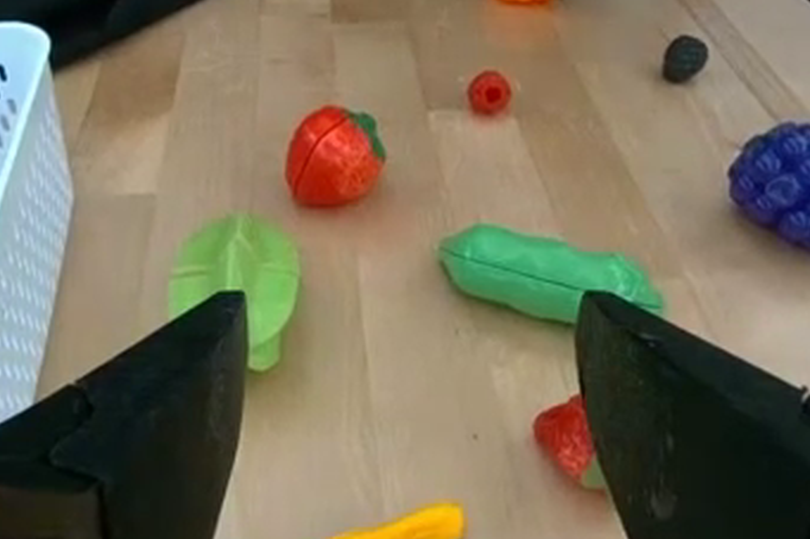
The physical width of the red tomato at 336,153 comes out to 4 centimeters.
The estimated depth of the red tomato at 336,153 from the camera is 34 centimeters.
